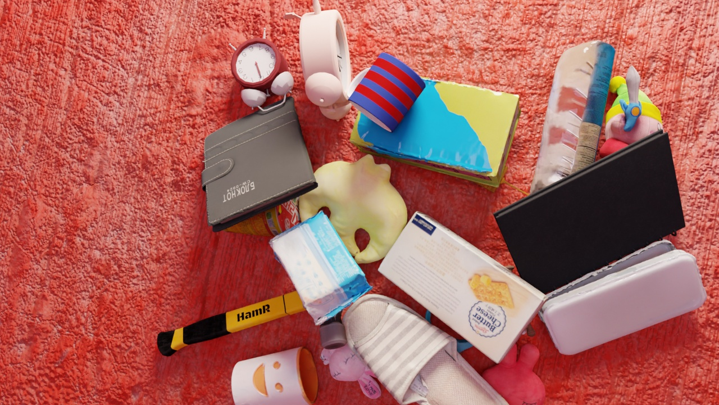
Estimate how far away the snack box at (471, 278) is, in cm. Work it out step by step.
Endpoints: (394, 243), (522, 331)
Actual size: about 21.6 cm
Apparent size = sqrt((522 - 394)^2 + (331 - 243)^2) = 155 px
Focal length: about 520 px
Depth = focal length * actual size / apparent size = 520 * 21.6 / 155 = 72.5 cm
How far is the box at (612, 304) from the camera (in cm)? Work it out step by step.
Endpoints: (544, 323), (697, 265)
Actual size: about 22.3 cm
Apparent size = sqrt((697 - 544)^2 + (323 - 265)^2) = 164 px
Depth = focal length * actual size / apparent size = 520 * 22.3 / 164 = 70.7 cm
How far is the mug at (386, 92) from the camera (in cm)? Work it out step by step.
Endpoints: (404, 63), (366, 116)
Actual size: about 8.9 cm
Apparent size = sqrt((404 - 366)^2 + (116 - 63)^2) = 65 px
Depth = focal length * actual size / apparent size = 520 * 8.9 / 65 = 71.2 cm
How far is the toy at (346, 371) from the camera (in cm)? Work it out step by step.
Endpoints: (324, 348), (371, 398)
Actual size: about 10.2 cm
Apparent size = sqrt((371 - 324)^2 + (398 - 348)^2) = 69 px
Depth = focal length * actual size / apparent size = 520 * 10.2 / 69 = 76.9 cm
